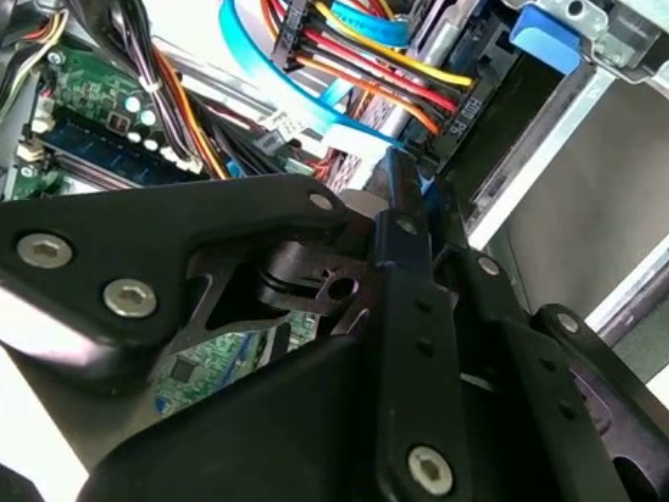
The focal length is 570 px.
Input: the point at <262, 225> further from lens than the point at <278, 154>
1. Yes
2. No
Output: 2
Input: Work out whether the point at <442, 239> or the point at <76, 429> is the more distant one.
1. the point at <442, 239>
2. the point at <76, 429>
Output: 1
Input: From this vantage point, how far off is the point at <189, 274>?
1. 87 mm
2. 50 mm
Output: 1
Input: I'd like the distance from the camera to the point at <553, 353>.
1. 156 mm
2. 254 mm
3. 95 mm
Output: 3
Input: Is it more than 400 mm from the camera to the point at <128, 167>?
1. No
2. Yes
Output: 1
